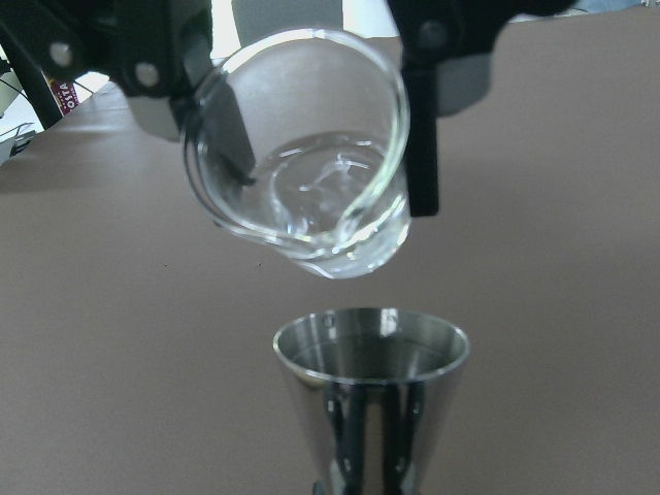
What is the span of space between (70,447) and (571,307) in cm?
36.8

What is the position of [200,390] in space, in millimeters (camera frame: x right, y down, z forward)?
(-92, 100, 341)

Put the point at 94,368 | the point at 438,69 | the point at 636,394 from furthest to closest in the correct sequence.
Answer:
the point at 94,368, the point at 636,394, the point at 438,69

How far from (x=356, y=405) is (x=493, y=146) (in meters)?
0.545

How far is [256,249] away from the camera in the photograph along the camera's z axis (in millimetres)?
474

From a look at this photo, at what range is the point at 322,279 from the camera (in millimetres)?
423

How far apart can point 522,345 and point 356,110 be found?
0.274m

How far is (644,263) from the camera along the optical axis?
0.392 m

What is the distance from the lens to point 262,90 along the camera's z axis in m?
0.122

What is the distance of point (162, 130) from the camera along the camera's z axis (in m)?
0.121

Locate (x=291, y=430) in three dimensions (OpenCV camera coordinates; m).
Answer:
(-0.025, 0.115, 0.307)

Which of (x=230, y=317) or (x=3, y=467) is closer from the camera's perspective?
(x=3, y=467)

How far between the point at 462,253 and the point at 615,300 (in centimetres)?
12.4

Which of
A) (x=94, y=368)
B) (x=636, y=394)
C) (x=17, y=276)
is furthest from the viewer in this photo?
(x=17, y=276)

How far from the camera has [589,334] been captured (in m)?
0.341

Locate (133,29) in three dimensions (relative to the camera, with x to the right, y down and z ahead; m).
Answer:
(-0.042, -0.047, 0.102)

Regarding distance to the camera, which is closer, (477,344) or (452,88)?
(452,88)

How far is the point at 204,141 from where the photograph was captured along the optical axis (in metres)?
0.122

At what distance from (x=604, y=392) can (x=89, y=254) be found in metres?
0.478

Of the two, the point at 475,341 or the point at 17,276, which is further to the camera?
the point at 17,276

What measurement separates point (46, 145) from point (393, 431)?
847 mm

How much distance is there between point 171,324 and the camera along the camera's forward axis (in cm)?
40.0

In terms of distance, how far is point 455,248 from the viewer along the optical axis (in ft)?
1.440
